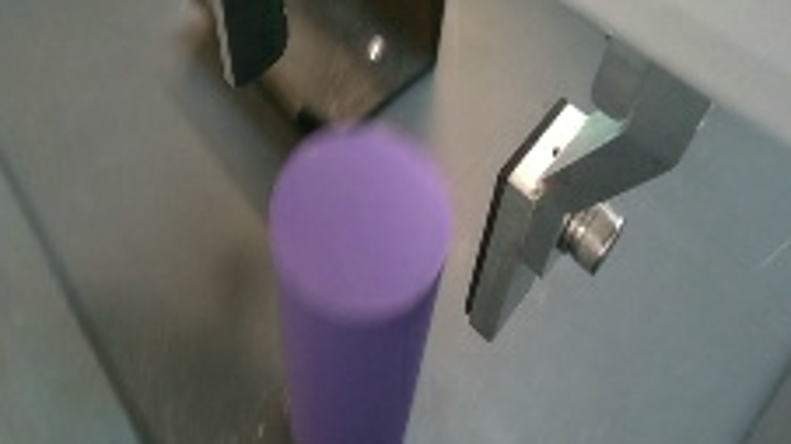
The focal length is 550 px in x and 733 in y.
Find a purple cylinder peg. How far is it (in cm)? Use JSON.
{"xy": [362, 215], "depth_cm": 15.1}
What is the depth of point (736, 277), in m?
0.26
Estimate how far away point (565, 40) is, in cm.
34.2
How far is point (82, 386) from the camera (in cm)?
21.5
